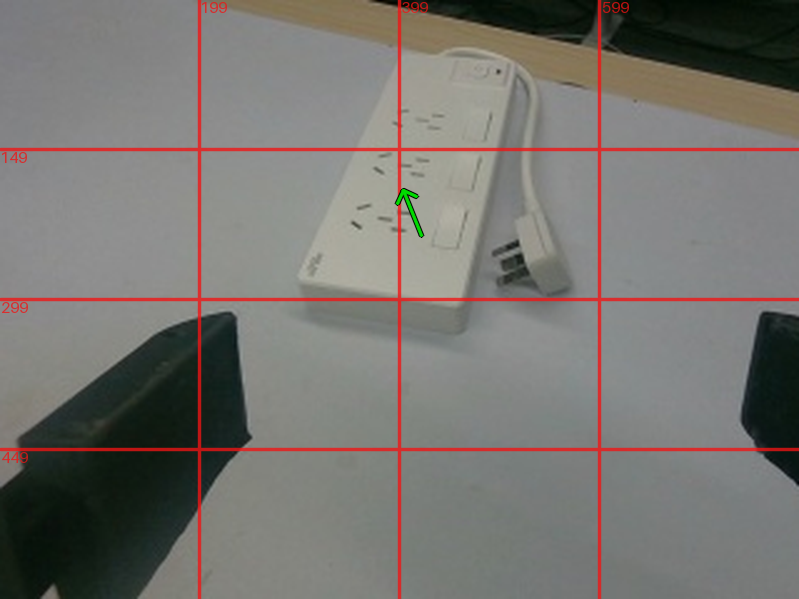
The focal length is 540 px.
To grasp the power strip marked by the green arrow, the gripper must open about 86 mm.
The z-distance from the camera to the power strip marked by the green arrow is 307 mm.
